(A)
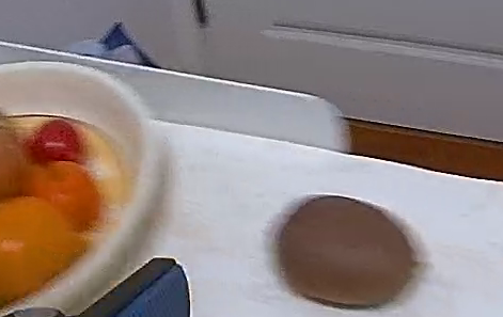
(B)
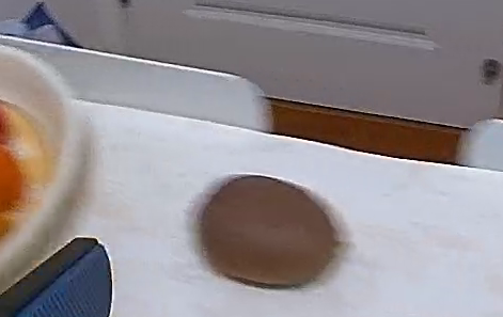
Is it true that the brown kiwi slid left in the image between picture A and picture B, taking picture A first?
yes
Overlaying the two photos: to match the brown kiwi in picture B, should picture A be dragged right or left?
left
